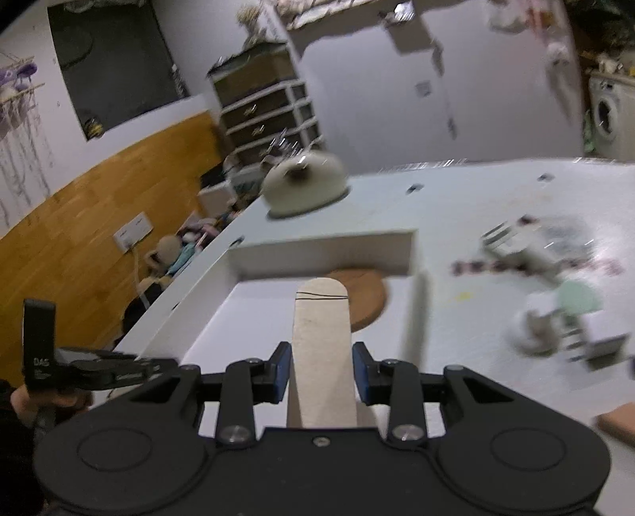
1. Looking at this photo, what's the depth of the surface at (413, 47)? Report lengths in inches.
32.5 inches
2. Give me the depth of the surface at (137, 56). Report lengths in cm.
91.3 centimeters
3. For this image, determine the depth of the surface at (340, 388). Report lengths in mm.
120 millimeters
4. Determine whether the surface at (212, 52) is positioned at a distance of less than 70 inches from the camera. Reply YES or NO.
YES
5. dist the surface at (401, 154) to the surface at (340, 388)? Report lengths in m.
1.195 meters
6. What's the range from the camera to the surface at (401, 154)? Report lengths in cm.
113.2 centimeters
